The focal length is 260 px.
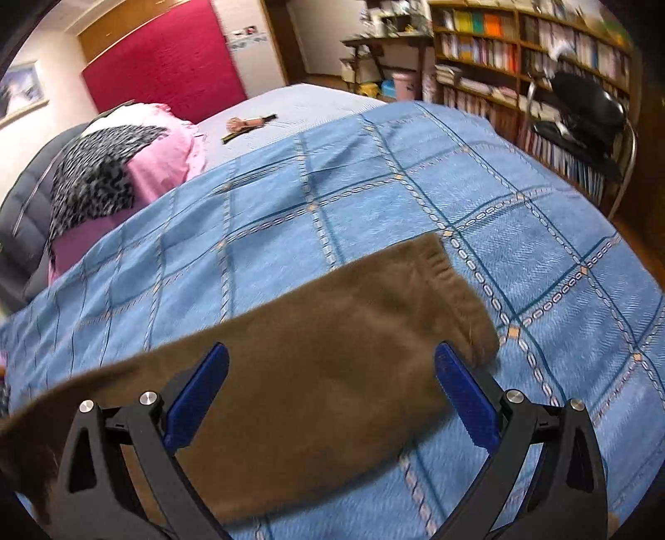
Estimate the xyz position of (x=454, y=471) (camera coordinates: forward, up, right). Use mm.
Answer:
(122, -140, 88)

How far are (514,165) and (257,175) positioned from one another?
412 mm

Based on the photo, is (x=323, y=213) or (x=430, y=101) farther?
(x=430, y=101)

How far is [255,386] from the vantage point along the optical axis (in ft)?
0.627

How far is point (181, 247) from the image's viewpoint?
0.336m

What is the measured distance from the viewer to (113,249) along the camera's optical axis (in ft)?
1.206

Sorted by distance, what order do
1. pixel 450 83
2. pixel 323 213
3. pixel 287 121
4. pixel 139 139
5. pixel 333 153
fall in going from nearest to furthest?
pixel 323 213, pixel 333 153, pixel 139 139, pixel 287 121, pixel 450 83

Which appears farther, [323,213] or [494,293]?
[323,213]

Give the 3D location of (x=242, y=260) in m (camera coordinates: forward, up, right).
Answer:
(0.295, 0.014, -0.105)

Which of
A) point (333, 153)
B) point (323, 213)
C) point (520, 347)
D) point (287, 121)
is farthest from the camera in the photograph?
point (287, 121)

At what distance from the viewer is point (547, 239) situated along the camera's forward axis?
21.0cm

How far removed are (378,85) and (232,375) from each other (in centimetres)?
325.2

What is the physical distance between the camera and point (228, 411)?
0.590ft

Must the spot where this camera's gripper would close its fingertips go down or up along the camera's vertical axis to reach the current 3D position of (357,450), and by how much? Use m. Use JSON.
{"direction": "down", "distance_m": 0.085}

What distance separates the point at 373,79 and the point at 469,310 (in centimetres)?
329.0

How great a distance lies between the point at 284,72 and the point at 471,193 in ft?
12.158

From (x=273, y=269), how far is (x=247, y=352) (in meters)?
0.099

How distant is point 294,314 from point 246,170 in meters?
0.290

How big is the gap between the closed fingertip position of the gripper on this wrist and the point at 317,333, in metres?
0.083

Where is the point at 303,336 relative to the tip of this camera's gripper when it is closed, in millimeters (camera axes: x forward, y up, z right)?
(83, -18, -24)

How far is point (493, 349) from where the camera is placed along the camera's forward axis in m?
0.153

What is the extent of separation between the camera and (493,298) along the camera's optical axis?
19.6cm

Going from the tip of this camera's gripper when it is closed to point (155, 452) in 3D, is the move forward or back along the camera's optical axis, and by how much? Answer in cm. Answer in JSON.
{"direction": "back", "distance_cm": 8.6}

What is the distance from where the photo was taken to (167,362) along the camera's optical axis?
22.1 cm

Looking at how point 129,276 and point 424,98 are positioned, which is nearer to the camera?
point 129,276

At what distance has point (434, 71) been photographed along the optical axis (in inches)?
60.10

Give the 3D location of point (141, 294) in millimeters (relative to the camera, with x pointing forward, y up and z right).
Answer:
(306, -34, -282)
